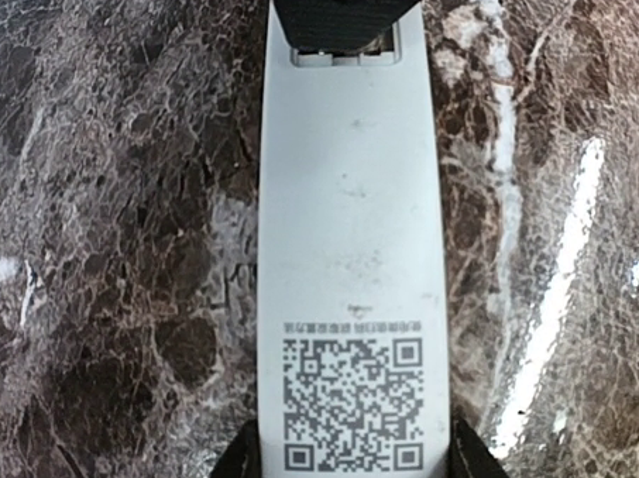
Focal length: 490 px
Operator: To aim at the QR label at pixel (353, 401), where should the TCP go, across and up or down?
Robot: 0.1 cm left and 1.9 cm up in the end effector's frame.
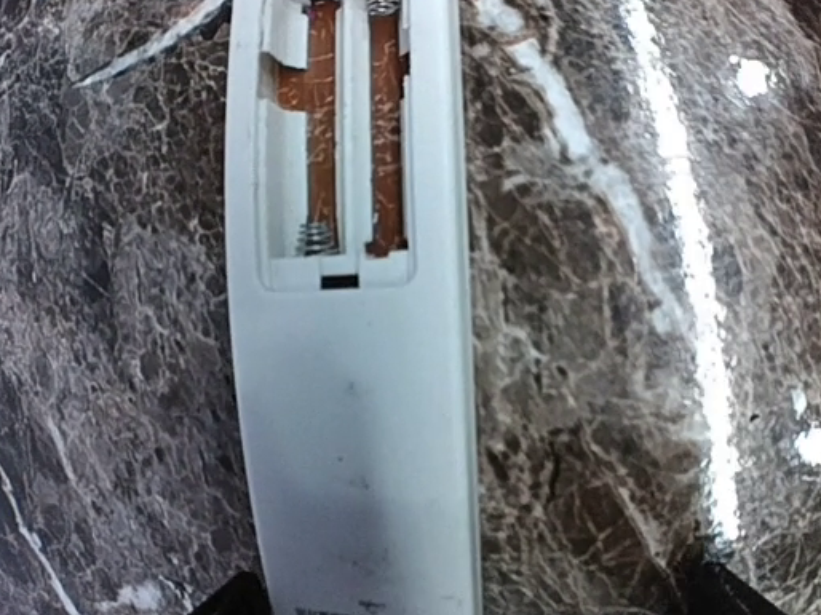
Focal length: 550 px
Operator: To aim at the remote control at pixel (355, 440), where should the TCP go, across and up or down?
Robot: 1.8 cm left and 4.0 cm up in the end effector's frame.
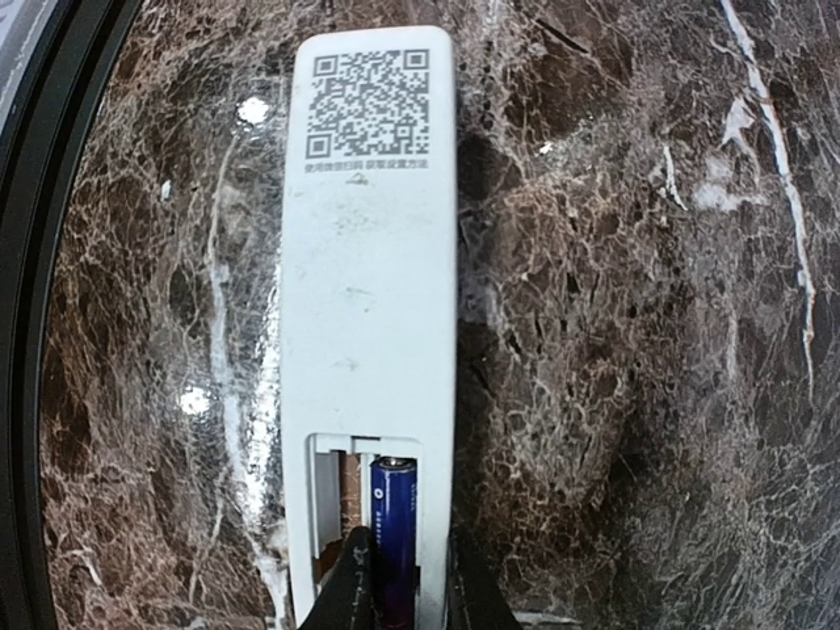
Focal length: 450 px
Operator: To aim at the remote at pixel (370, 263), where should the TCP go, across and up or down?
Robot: 0.7 cm left and 6.0 cm up in the end effector's frame.
